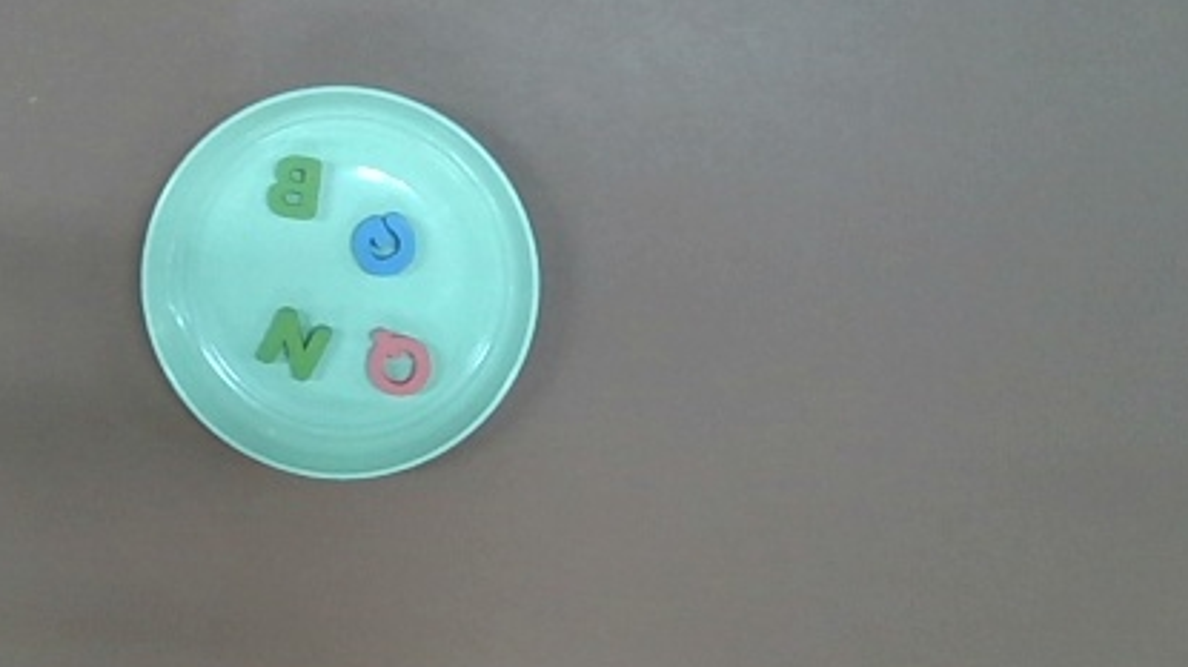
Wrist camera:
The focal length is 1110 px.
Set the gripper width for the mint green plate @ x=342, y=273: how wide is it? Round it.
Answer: 20 cm
